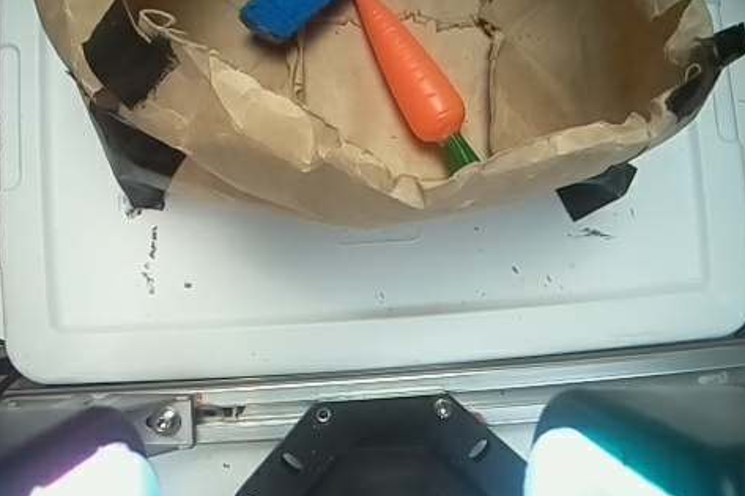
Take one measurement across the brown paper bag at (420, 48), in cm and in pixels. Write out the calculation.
Physical size ≈ 24.6 cm
Endpoints: (55, 48), (695, 48)
Size in pixels = 695 - 55 = 640 px
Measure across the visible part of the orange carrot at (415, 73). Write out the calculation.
Physical size ≈ 2.5 cm
Endpoints: (390, 89), (434, 63)
Size in pixels = √((434 - 390)² + (89 - 63)²) = 51 px
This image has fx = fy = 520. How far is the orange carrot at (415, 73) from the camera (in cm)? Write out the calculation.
Distance = focal length · physical size / size in pixels = 520 · 2.5 / 51 = 25.5 cm
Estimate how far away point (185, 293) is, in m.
0.279
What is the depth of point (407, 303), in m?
0.278
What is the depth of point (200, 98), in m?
0.175
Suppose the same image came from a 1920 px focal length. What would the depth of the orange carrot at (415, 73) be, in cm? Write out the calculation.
Distance = focal length · physical size / size in pixels = 1920 · 2.5 / 51 = 94.1 cm
